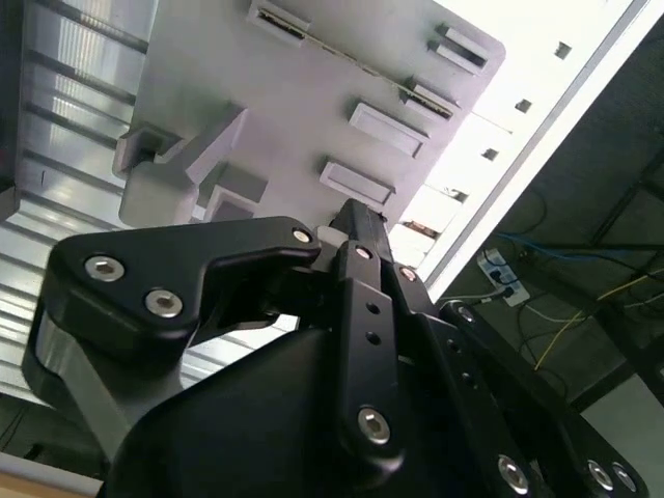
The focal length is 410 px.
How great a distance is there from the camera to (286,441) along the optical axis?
0.211ft

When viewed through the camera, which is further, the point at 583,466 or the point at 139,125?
the point at 139,125

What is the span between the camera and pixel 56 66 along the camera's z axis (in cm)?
29.1

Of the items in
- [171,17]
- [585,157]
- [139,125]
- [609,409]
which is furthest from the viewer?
[609,409]

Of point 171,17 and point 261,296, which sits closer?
point 261,296

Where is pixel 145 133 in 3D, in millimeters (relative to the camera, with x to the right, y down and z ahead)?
(-133, -81, 295)

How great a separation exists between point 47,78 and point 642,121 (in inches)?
51.26

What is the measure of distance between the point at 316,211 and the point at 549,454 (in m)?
0.263

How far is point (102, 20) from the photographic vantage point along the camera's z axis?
0.898 ft

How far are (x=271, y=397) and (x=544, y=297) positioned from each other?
4.929 ft

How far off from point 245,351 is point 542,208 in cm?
108.0

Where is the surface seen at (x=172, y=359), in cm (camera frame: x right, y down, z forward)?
(-2.8, 2.0, 7.3)

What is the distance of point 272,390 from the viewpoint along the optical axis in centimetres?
7.2

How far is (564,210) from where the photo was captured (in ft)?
3.970

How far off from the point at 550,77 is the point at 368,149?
134 mm

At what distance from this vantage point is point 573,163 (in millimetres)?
1136

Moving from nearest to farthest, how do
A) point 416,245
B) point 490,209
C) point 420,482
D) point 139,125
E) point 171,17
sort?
point 420,482
point 171,17
point 139,125
point 490,209
point 416,245

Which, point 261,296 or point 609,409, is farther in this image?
point 609,409

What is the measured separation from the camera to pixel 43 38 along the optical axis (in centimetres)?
28.1

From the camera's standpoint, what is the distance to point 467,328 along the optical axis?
0.116 m

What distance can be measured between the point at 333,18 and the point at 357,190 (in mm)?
118

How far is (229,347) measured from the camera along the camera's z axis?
43.4 cm

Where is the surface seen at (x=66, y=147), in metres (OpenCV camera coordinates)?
(-0.209, -0.078, 0.323)
